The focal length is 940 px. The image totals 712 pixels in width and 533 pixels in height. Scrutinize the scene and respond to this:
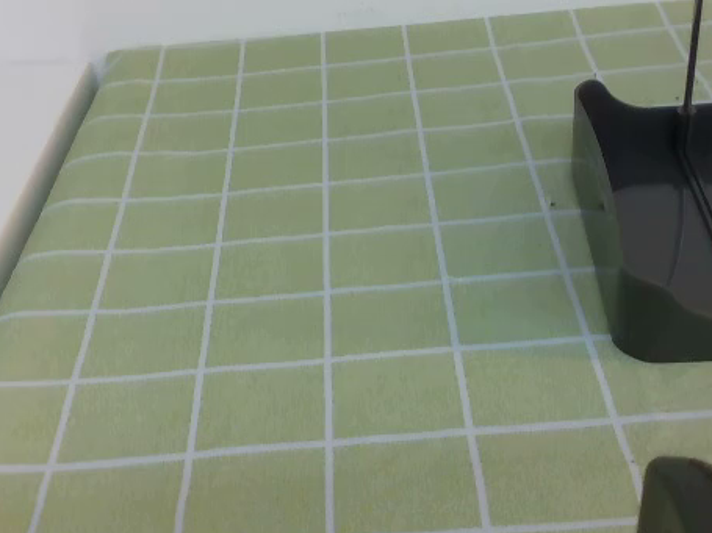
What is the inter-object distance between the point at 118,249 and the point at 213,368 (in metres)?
0.09

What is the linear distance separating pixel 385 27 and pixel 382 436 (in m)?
0.31

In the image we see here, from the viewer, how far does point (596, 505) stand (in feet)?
0.96

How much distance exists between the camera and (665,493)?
102mm

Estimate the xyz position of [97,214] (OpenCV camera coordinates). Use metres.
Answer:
(-0.120, -0.024, 0.438)

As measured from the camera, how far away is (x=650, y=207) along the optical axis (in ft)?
1.34

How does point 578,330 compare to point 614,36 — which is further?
point 614,36

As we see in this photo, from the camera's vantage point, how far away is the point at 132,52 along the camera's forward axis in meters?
0.56

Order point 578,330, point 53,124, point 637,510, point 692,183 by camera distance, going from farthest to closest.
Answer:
point 53,124 > point 692,183 > point 578,330 > point 637,510

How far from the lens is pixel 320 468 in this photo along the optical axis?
1.022 feet

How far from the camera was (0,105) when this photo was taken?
0.53 meters

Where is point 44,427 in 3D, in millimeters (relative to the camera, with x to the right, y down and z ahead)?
(-111, 58, 336)

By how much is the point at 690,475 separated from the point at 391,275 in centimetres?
28.4

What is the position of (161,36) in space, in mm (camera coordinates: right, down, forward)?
(-116, -137, 568)

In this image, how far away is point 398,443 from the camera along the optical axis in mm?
317

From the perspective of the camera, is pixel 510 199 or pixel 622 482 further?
pixel 510 199

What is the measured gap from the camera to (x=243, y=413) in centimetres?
33.4

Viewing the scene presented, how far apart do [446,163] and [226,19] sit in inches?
7.57

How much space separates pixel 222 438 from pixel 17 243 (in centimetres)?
16.7

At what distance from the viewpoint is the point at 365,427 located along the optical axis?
32.4cm

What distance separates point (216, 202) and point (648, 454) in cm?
22.5

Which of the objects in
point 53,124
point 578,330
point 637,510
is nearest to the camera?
point 637,510
